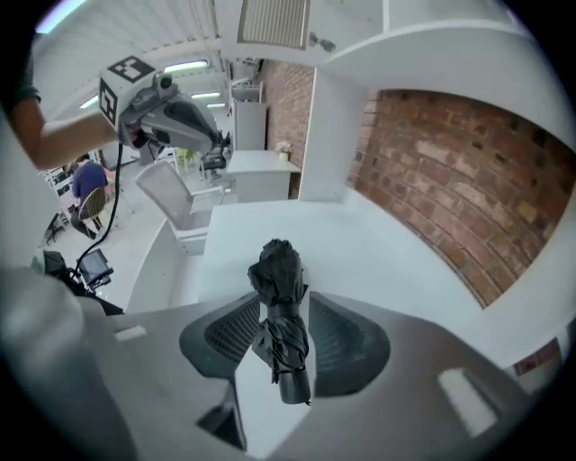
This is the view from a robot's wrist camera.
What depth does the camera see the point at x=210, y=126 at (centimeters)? 15.1 centimeters
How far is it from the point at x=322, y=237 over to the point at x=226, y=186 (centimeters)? 273.7 centimeters
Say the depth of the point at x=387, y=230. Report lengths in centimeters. 42.5 centimeters
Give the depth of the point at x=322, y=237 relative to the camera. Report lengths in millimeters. 425 millimeters
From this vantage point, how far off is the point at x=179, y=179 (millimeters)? 839 millimeters
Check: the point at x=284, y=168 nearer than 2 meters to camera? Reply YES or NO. YES
